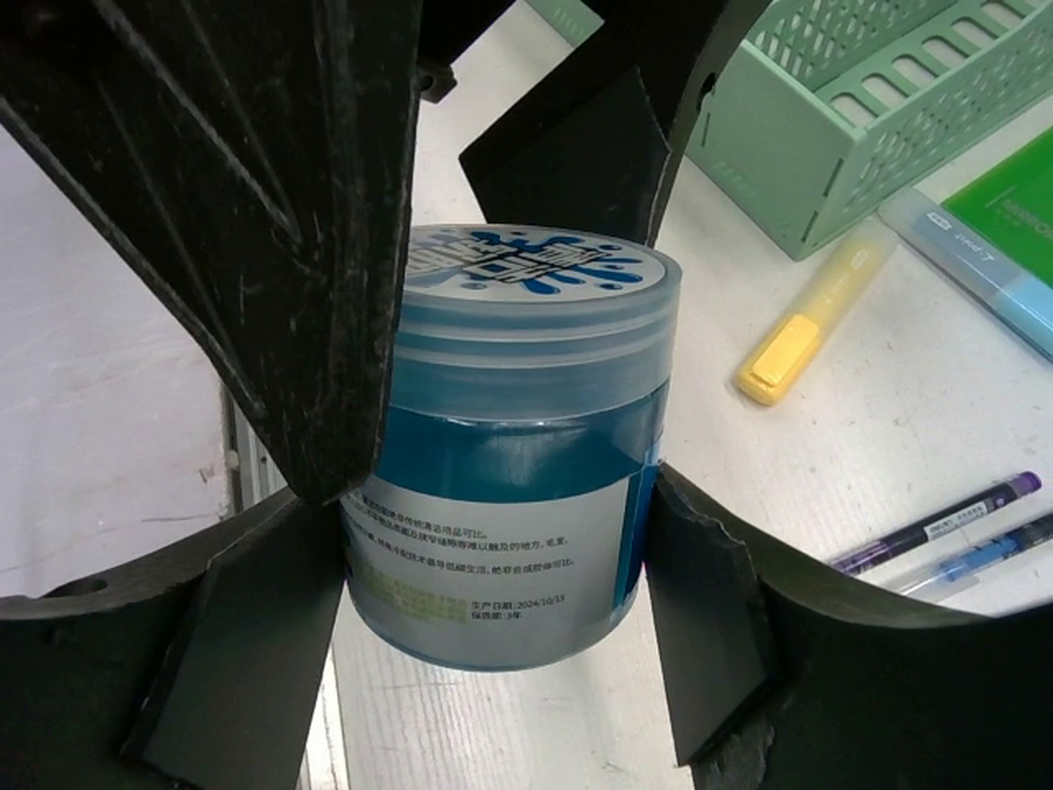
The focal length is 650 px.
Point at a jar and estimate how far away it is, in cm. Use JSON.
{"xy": [510, 478], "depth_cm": 9.9}
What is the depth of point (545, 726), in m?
0.273
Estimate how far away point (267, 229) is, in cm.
7.6
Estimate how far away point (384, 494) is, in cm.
10.5
